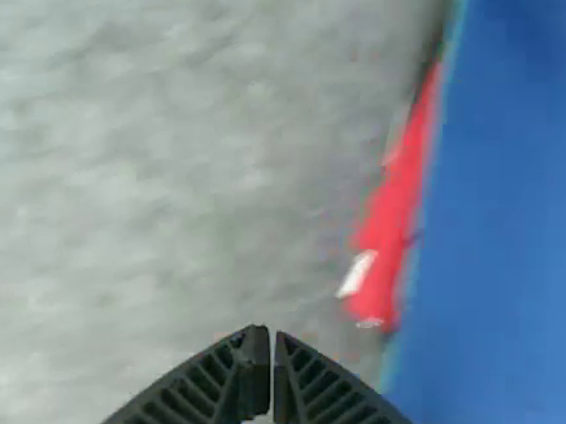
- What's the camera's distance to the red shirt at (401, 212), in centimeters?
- 21.2 centimetres.
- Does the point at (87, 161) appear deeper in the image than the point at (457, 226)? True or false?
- True.
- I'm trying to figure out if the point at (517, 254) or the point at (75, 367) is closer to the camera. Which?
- The point at (517, 254).
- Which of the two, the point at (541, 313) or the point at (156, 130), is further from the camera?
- The point at (156, 130).
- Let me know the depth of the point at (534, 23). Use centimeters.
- 20.9 centimetres.
